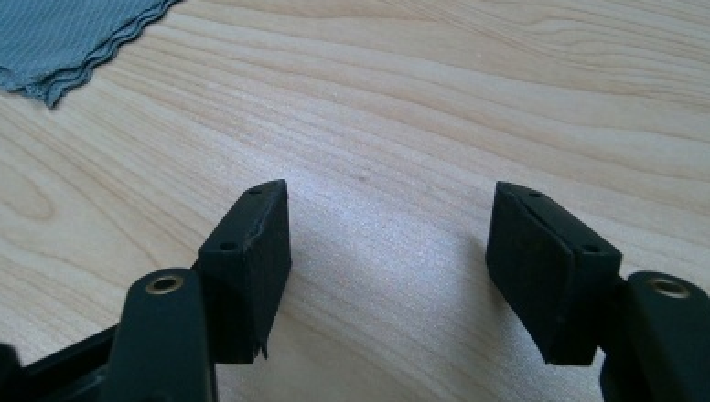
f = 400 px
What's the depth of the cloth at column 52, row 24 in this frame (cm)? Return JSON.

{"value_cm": 15.2}

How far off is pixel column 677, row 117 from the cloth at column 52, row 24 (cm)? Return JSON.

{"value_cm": 22.9}

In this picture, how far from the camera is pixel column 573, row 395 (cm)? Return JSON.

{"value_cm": 9.1}

